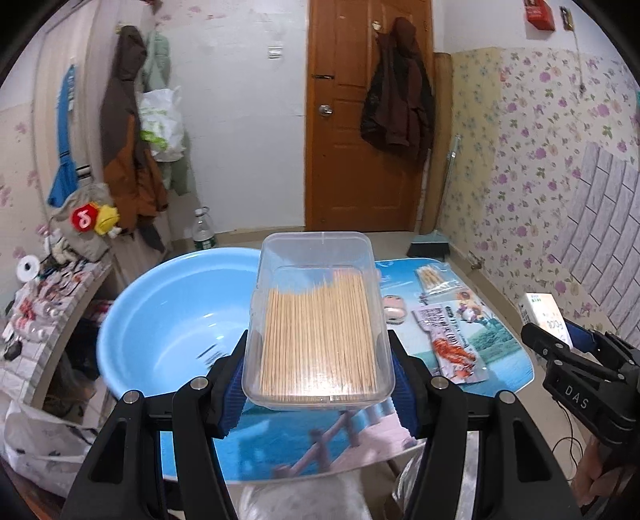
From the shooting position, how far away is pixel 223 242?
1.641 m

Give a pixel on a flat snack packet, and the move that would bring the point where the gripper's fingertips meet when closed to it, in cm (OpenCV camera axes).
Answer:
(452, 340), offset (19.5, 6.7, 18.1)

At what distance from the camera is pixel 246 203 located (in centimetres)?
156.5

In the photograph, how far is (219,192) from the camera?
4.843 ft

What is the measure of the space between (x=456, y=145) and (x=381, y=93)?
60.0cm

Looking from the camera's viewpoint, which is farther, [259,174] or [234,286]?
[259,174]

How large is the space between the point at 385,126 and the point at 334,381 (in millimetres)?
1494

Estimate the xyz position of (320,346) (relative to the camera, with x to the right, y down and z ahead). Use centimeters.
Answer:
(0.1, 3.2, 10.2)

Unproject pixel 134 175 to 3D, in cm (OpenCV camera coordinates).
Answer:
(-75.4, -39.1, 73.5)

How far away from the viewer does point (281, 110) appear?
125.7cm

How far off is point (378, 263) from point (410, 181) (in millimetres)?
1457

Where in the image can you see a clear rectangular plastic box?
[318,320]

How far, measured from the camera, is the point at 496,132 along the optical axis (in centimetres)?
95.3

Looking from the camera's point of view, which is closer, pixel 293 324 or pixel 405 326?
pixel 293 324

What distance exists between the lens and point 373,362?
95 mm

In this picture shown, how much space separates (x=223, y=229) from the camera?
1.631 metres

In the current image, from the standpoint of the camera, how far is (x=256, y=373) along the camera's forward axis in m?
0.092

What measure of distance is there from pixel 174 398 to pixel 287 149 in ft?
5.191

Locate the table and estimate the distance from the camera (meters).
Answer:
(508, 360), 0.272 meters

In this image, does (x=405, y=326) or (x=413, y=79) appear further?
(x=413, y=79)
